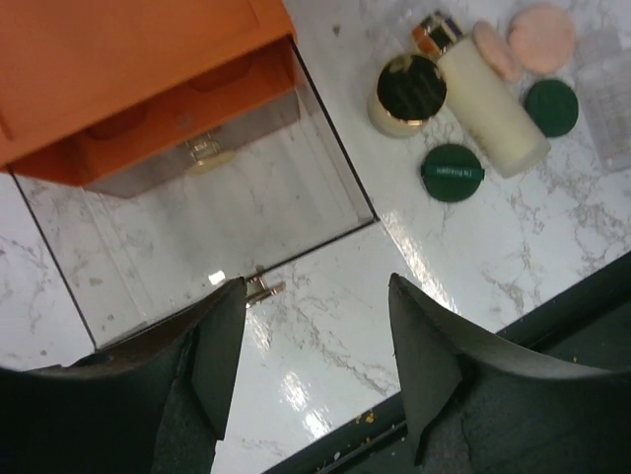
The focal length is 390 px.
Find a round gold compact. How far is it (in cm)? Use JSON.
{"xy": [410, 91], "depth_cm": 29.1}
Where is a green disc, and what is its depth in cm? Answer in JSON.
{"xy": [550, 103], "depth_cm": 33.3}
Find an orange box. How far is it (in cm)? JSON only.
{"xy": [108, 83], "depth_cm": 18.8}
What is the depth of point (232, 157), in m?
0.30
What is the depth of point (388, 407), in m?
0.34
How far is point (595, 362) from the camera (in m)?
0.34
